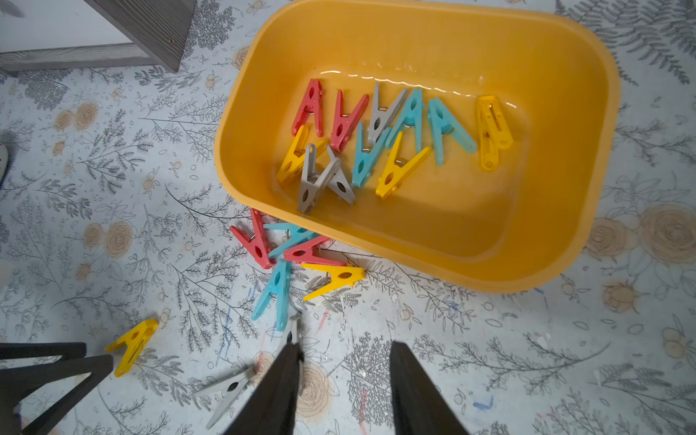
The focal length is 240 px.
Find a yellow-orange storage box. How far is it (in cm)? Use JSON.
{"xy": [564, 48], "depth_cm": 15.2}
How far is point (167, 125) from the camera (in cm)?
29.3
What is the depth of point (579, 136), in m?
0.150
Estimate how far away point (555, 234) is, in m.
0.140
